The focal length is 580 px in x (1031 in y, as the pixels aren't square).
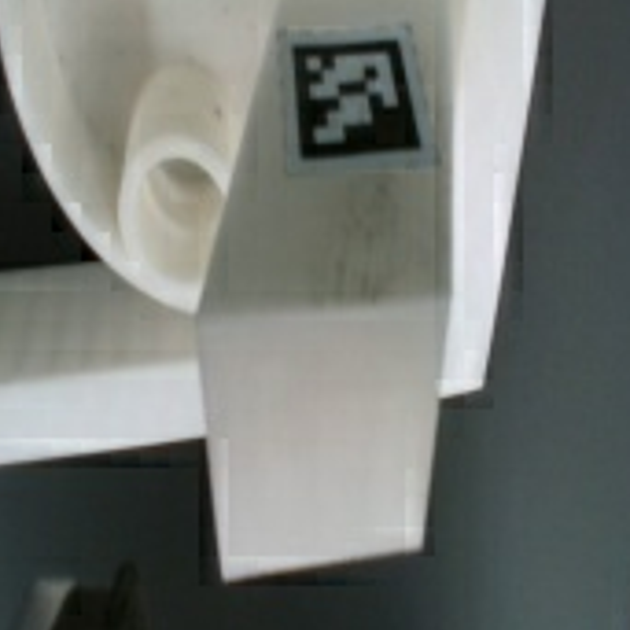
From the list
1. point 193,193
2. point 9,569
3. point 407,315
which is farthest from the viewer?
point 9,569

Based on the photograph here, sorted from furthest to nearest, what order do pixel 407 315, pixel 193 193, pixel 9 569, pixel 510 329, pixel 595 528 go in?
pixel 595 528, pixel 9 569, pixel 510 329, pixel 193 193, pixel 407 315

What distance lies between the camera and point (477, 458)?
0.26 m

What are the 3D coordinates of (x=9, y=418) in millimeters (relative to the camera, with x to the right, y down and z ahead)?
(-95, 18, 188)

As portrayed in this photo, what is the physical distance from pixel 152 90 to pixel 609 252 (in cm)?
16.8

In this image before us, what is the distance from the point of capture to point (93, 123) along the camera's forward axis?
6.91 inches

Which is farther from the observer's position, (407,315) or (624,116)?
(624,116)

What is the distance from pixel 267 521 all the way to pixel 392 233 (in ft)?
0.11

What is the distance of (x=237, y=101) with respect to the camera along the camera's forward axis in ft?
0.58

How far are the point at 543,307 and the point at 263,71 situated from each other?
15.8 centimetres

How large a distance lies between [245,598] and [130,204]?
0.511 feet

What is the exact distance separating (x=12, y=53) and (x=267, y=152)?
0.08 m

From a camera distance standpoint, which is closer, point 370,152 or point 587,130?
point 370,152

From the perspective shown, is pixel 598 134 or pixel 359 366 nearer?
pixel 359 366

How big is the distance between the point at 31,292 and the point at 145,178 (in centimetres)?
5.6

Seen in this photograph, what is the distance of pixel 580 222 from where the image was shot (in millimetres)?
211

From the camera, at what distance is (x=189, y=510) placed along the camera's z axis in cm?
25.7

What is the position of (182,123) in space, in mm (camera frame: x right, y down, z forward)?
(-36, -29, 159)

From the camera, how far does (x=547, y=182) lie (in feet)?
0.67

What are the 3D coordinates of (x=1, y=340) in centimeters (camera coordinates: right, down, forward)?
(-10.0, 0.5, 19.4)

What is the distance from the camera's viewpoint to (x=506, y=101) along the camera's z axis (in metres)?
0.15

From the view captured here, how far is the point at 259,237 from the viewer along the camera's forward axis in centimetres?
8.7

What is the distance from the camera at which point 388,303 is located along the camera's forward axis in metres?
0.08
